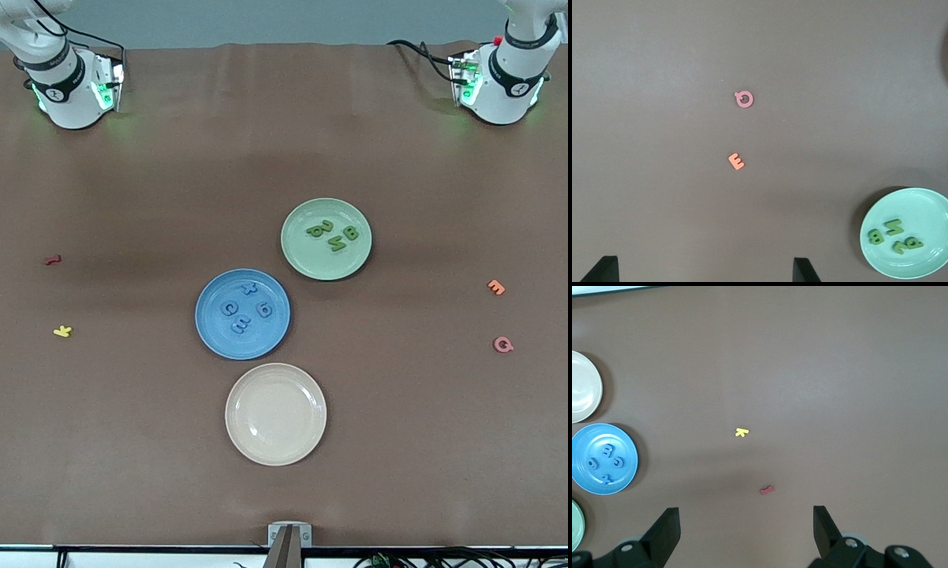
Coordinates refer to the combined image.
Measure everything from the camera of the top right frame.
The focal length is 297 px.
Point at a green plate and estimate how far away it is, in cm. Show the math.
Pixel: (930, 211)
Opposite edges: (910, 187), (910, 279)
Size in pixels = 279 - 187 = 92 px
Physical size ~ 19.9 cm
Depth = focal length * physical size / size in pixels = 297 * 19.9 / 92 = 64.2 cm
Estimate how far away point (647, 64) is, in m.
0.594
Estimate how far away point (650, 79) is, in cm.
59.9
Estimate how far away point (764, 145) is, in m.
0.610
